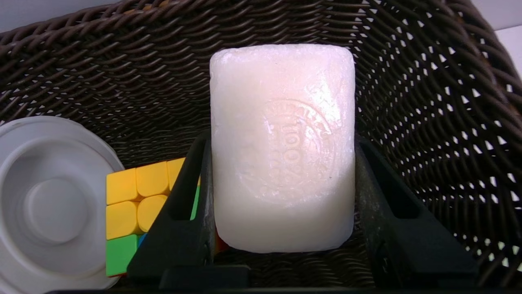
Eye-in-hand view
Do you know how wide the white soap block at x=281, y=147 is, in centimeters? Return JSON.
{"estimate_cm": 6.1}

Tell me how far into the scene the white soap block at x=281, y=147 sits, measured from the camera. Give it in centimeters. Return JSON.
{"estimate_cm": 10.9}

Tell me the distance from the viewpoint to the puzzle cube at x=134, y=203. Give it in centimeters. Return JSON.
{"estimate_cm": 14.4}

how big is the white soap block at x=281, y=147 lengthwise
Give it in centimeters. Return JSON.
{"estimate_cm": 8.7}

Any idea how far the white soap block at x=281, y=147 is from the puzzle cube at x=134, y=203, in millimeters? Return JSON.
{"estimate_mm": 91}

